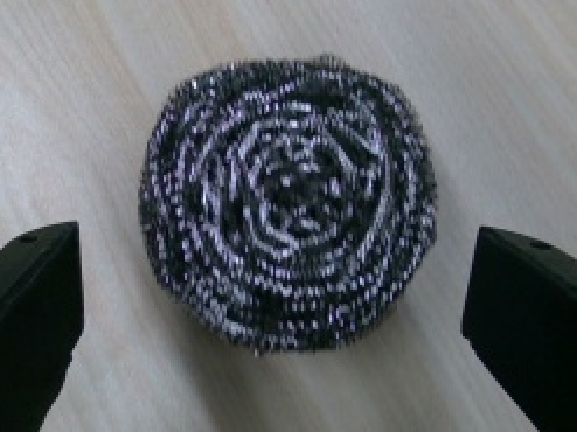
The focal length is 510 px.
The estimated width of the round steel scourer is 59 millimetres.
Relative to the camera, the round steel scourer sits at a depth of 98 millimetres.
